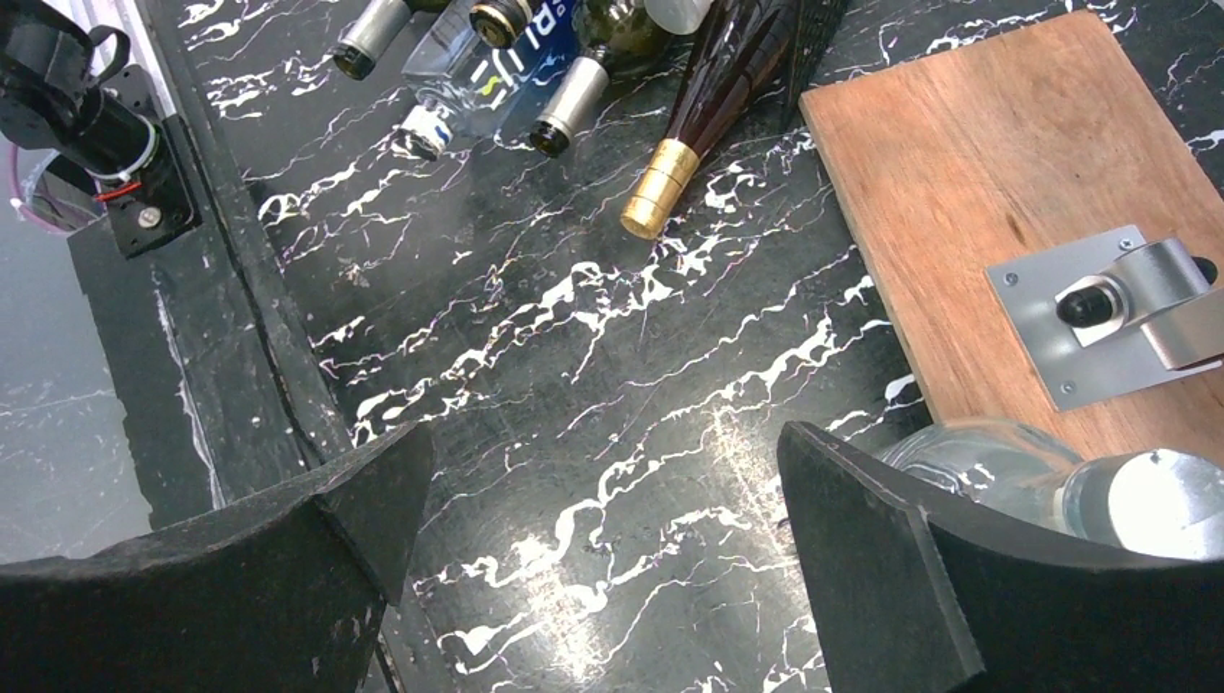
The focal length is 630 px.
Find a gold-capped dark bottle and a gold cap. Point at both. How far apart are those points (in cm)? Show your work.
Gold-capped dark bottle: pixel (741, 44), depth ≈ 42.6 cm
Gold cap: pixel (673, 162), depth ≈ 41.3 cm
Gap in the image plane ≈ 9.8 cm
Depth gap = 42.6 - 41.3 = 1.3 cm
Total distance = √(gap in the image plane² + depth gap²) = √(9.8² + 1.3²) = 9.9 cm
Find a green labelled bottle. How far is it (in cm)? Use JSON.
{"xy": [622, 39], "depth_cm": 44.2}
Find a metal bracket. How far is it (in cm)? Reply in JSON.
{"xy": [1090, 374], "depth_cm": 37.4}
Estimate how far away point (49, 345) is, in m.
0.504
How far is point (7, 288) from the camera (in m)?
0.528
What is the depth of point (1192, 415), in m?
0.364
